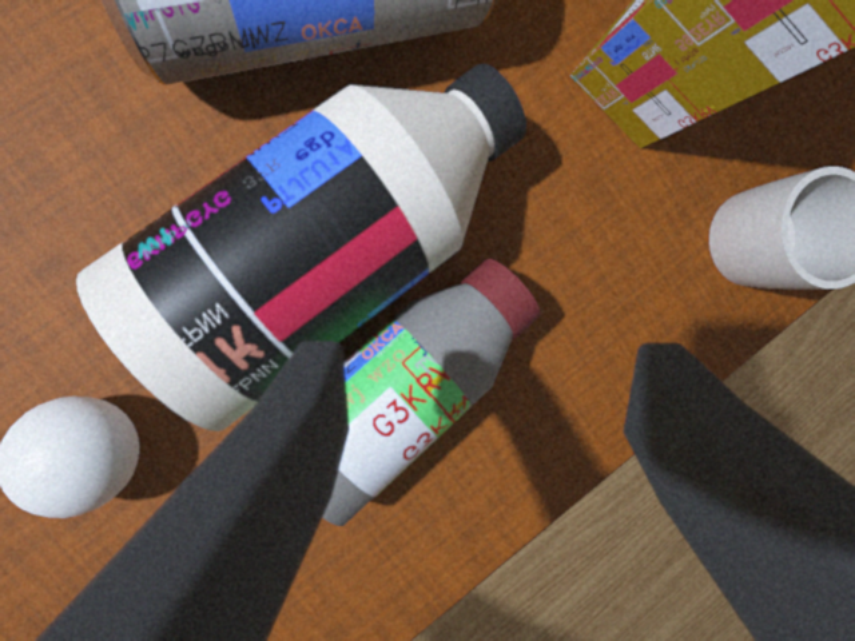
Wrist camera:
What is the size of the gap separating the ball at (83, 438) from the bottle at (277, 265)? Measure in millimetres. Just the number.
28
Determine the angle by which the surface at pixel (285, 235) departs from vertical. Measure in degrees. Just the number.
87
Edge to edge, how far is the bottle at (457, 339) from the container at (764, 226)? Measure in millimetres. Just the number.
98
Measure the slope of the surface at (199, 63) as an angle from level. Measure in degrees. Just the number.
85
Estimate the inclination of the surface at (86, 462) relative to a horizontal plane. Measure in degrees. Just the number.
35
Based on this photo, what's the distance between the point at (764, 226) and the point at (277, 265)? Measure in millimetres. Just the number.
190
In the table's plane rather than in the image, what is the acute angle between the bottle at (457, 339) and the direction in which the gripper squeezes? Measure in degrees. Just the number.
41
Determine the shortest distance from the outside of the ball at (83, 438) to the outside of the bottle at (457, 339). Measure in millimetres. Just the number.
43
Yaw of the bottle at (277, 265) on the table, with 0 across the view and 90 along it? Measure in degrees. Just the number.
37
